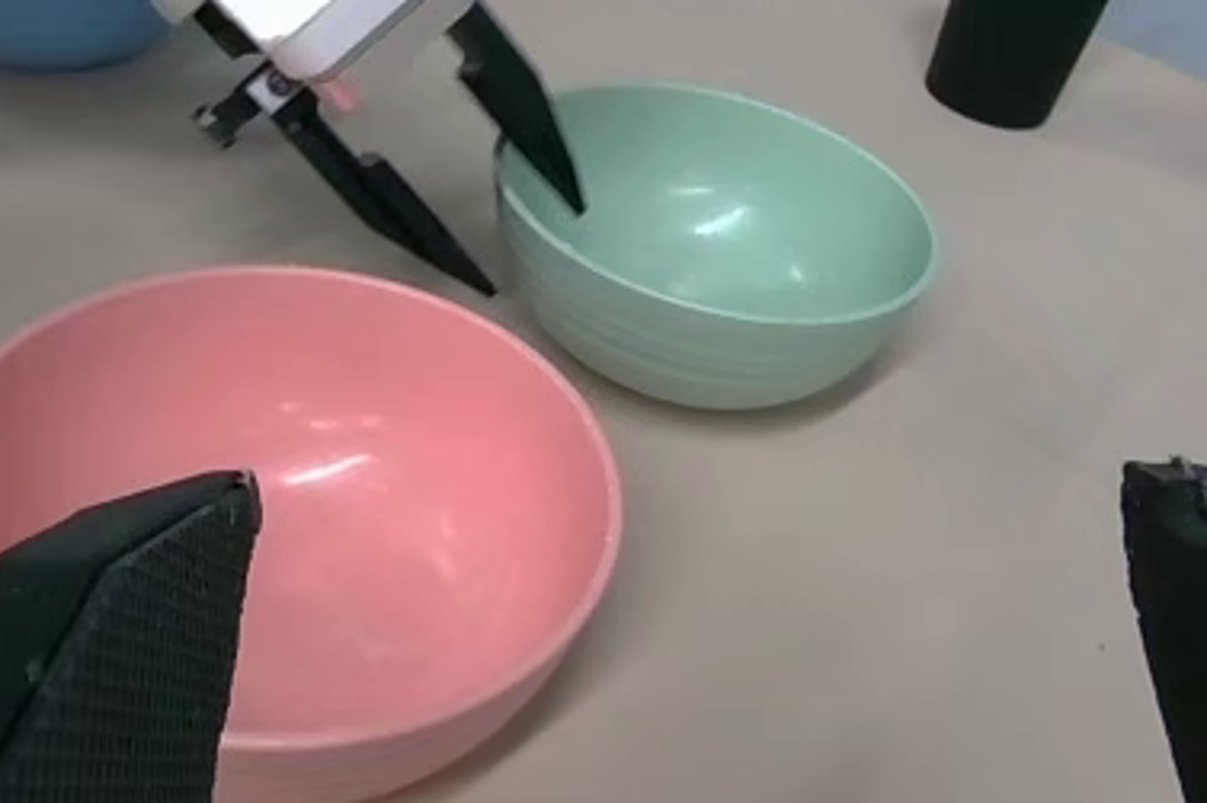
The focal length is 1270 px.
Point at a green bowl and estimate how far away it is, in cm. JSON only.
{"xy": [744, 260], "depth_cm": 41.3}
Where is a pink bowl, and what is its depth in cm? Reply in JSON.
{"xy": [440, 484], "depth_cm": 29.9}
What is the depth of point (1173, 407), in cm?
41.5
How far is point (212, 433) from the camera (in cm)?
28.9
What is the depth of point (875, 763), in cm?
27.6
